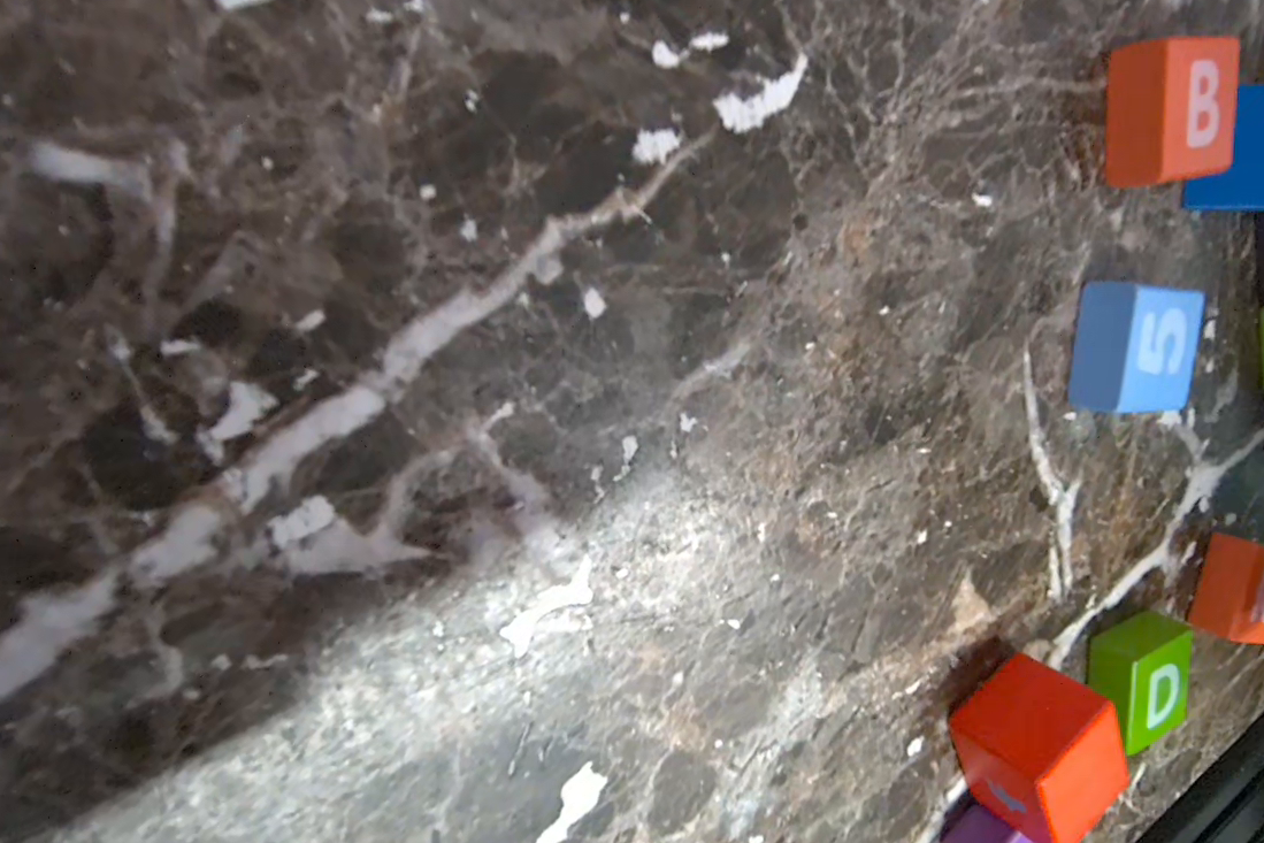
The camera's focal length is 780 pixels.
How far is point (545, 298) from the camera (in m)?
0.126
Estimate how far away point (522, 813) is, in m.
0.141
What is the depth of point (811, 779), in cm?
17.9
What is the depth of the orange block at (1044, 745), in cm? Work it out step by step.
Actual span ≈ 3.9 cm
Edge pixels: (991, 810), (1090, 690)
Span in pixels = √((1090 − 991)² + (810 − 690)²) = 156 px
Distance = focal length × actual span ÷ span in pixels = 780 × 3.9 ÷ 156 = 19.5 cm
